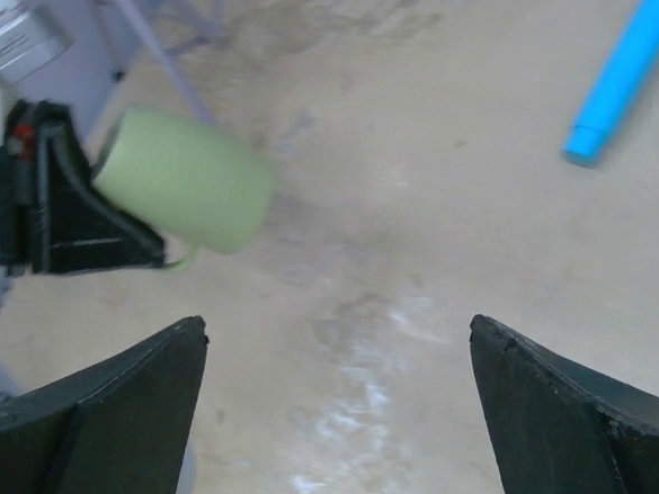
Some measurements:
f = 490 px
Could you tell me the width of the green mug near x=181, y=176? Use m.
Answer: 0.108
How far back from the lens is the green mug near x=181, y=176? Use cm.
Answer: 31.2
